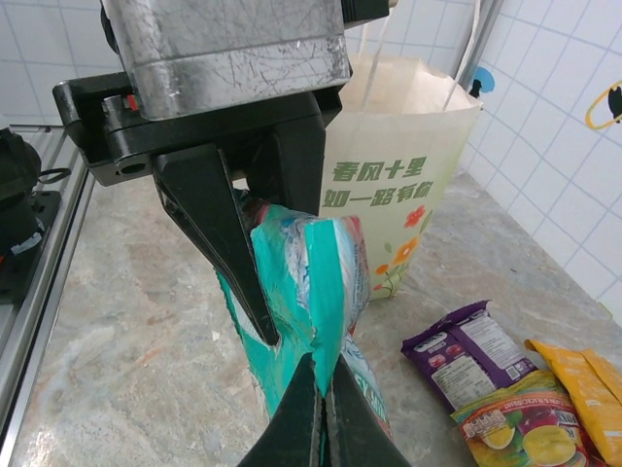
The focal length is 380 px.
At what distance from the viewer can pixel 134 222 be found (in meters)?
0.53

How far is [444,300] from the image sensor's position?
508 mm

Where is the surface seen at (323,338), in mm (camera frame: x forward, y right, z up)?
(81, 2, -22)

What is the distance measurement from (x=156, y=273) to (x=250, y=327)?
0.35 meters

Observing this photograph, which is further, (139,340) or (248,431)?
(139,340)

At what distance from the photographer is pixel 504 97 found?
2.387 ft

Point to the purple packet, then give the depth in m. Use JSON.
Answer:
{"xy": [466, 355], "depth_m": 0.406}

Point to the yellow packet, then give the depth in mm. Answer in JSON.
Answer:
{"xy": [583, 384], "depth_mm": 374}

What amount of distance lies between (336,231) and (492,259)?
580mm

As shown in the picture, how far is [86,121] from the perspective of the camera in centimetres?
12.2

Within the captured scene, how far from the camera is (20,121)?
2.185 feet

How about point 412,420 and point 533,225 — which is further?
point 533,225

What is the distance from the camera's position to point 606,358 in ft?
1.55

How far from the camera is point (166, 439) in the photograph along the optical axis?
1.076 feet

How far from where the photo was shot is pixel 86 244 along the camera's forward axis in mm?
485

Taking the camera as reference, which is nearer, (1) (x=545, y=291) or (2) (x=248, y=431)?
(2) (x=248, y=431)

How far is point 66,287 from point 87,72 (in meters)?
0.41

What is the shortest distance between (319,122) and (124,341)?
0.35 m

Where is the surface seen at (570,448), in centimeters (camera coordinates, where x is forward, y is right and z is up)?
(33.6, 22.9, -19.1)
